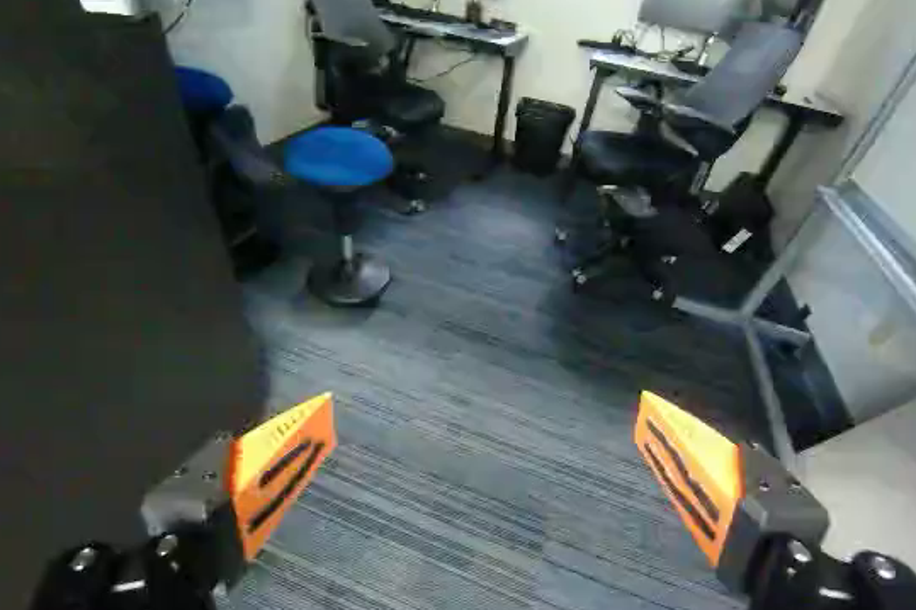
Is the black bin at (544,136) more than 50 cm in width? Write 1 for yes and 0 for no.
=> 0
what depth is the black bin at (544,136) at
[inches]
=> 100.3 in
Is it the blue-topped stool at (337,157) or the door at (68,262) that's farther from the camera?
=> the blue-topped stool
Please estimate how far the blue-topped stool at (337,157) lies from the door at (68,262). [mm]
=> 862 mm
